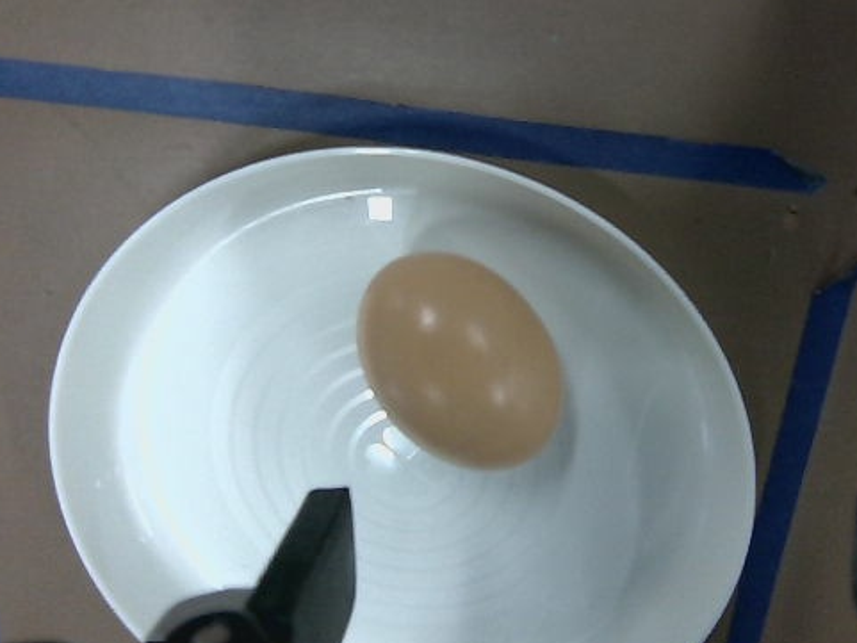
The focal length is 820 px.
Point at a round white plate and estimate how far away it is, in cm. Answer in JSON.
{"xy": [214, 398], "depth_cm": 22.4}
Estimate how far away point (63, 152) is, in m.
0.211
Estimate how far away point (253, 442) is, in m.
0.228
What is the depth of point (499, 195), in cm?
19.5
